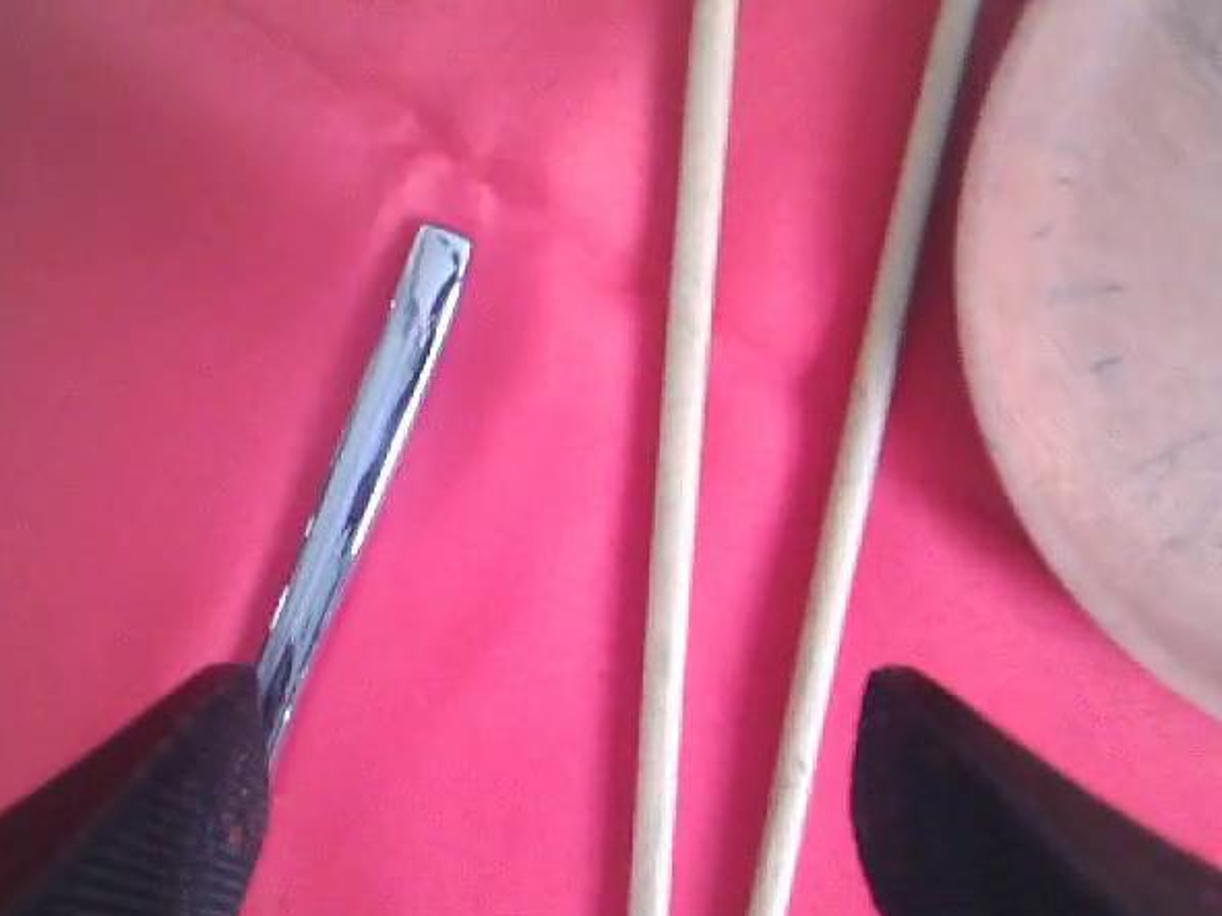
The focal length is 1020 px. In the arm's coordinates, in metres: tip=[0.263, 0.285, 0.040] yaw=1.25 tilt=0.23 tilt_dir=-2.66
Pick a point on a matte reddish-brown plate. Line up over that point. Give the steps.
Matte reddish-brown plate: at (1119, 331)
Spot straight below the gripper: (613, 595)
Error right in the image ≈ 0.072 m
Error up in the image ≈ 0.046 m
Image right, in the arm's axes = (cos(yaw), sin(yaw)) = (cos(1.25), sin(1.25)) = (0.315, 0.949)
Image up, in the arm's axes = (-sin(yaw), cos(yaw)) = (-0.949, 0.315)
Move = error right · image right + error up · image up = 0.072 · (0.315, 0.949) + 0.046 · (-0.949, 0.315) = (-0.021, 0.083) m
Goal = tip + move = (0.263, 0.285) + (-0.021, 0.083) = (0.242, 0.368) m
Distance to move = √((-0.021)² + 0.083²) = 0.086 m
Already lined up (within 0.02 m)? 0.086 ≥ 0.02, so no
